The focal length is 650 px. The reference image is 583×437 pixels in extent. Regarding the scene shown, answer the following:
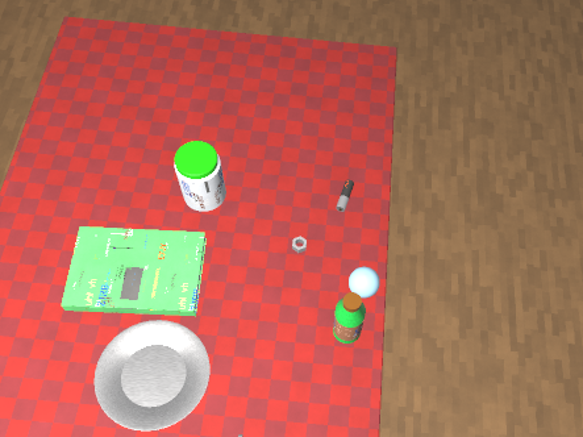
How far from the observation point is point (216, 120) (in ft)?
4.551

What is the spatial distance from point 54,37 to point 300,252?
1.691 meters

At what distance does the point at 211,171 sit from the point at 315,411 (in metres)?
0.457

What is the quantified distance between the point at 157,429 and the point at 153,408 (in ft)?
0.129

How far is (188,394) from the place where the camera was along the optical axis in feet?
3.582

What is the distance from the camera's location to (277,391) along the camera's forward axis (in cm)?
110.1

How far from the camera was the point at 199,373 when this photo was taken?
110.8cm

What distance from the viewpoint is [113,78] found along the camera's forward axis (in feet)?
4.741

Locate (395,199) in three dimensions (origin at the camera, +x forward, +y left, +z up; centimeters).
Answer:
(212.4, -34.2, 6.2)

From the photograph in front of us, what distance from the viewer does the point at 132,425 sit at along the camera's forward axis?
1.065 metres

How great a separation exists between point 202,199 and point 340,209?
0.264 meters

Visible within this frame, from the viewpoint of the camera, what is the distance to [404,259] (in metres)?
2.014

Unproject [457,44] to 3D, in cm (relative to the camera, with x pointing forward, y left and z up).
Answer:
(245.8, -62.9, 65.8)

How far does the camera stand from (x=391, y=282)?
1977 mm

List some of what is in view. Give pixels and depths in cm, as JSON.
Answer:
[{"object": "plate", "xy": [152, 375], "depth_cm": 111.5}, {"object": "book", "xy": [136, 271], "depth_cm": 119.1}, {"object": "ball", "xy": [363, 282], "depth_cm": 114.0}, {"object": "bottle", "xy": [349, 317], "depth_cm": 104.9}]
